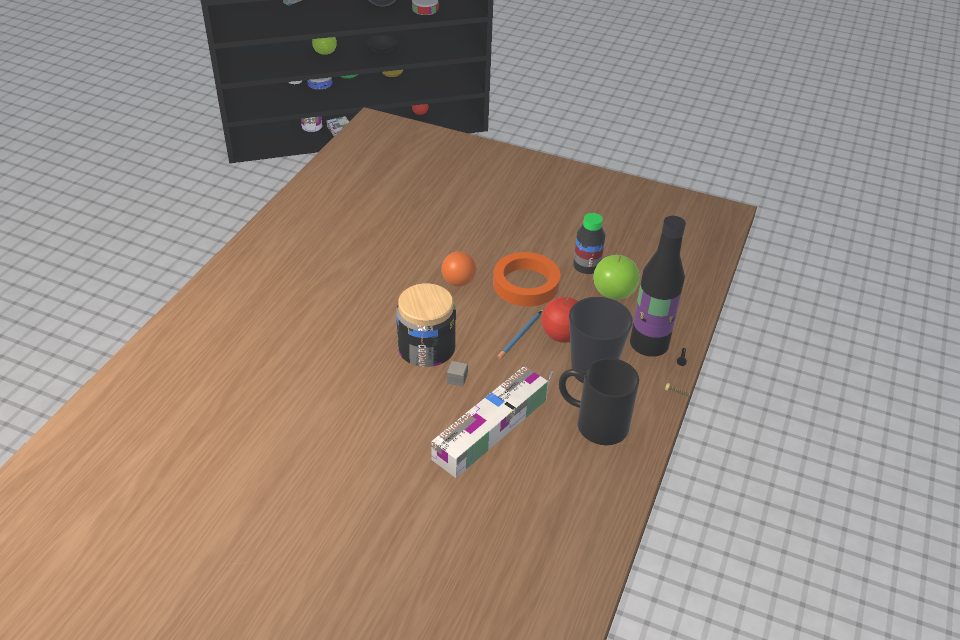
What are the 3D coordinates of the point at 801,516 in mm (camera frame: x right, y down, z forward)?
(747, 457, 2220)

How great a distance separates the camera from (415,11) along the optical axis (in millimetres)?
3102

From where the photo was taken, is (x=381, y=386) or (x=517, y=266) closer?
(x=381, y=386)

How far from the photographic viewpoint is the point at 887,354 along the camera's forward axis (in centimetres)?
262.6

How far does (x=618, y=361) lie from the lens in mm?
1299

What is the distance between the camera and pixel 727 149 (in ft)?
11.033

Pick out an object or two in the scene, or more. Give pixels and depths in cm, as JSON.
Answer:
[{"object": "cup", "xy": [597, 324], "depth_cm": 140.5}, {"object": "ball", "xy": [459, 268], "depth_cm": 151.0}]

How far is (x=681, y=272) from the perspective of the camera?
135.4 centimetres

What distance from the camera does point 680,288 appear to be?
136.6 cm

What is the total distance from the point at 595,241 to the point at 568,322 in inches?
7.32

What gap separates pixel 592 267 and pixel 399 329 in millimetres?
370

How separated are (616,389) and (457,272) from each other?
0.335 meters

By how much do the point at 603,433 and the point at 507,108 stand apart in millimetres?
2413

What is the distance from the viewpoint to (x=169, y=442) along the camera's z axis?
1.296 meters

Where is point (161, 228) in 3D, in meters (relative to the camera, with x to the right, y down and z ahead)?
(-0.980, -0.282, 2.939)

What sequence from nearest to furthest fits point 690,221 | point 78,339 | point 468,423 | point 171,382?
1. point 468,423
2. point 171,382
3. point 690,221
4. point 78,339

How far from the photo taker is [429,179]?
5.805ft

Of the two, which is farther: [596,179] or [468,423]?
[596,179]
